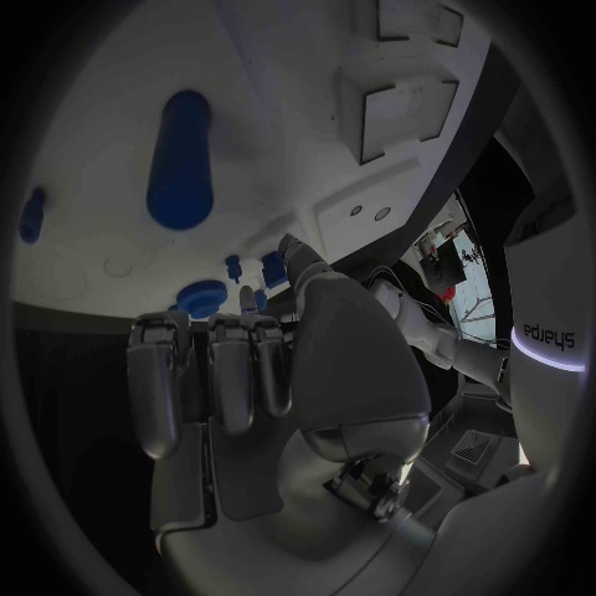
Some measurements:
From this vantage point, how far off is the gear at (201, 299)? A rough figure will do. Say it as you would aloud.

Seventeen centimetres.

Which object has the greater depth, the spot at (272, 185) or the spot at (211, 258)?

The spot at (211, 258).

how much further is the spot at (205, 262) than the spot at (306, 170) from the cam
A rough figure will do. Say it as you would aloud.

Four centimetres.

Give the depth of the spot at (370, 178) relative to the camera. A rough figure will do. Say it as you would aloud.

Twelve centimetres.

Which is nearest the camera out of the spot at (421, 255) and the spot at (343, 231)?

The spot at (343, 231).

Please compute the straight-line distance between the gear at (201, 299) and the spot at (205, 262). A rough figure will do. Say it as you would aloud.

Four centimetres.

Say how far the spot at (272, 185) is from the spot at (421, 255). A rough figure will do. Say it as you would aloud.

One hundred eighty-three centimetres.

